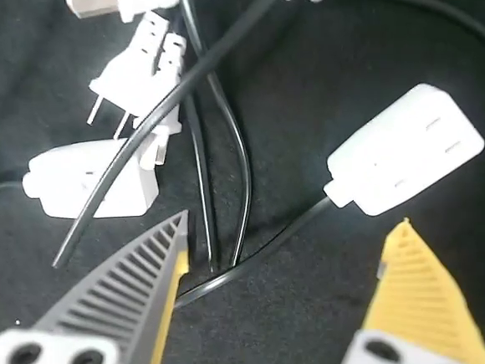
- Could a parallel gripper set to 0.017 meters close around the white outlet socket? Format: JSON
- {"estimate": false}
